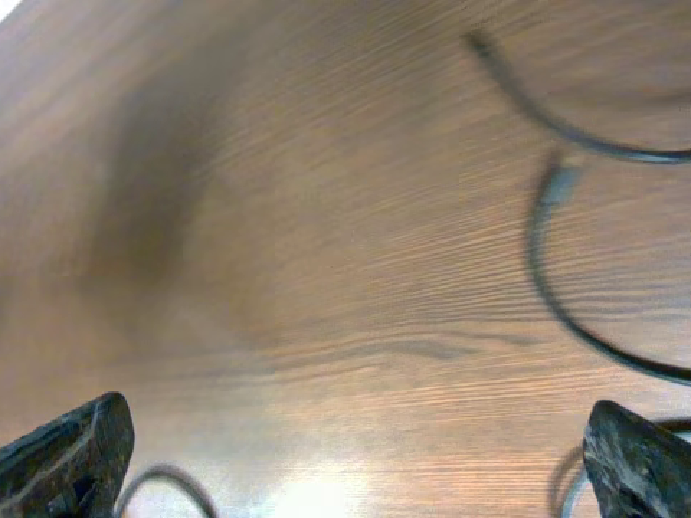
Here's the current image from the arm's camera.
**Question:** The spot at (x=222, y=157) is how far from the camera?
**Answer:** roughly 37.1 cm

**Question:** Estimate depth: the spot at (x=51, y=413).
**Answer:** roughly 53.4 cm

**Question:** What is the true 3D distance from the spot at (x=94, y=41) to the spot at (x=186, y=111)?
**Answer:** roughly 13.5 cm

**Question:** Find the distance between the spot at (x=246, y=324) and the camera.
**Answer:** roughly 37.7 cm

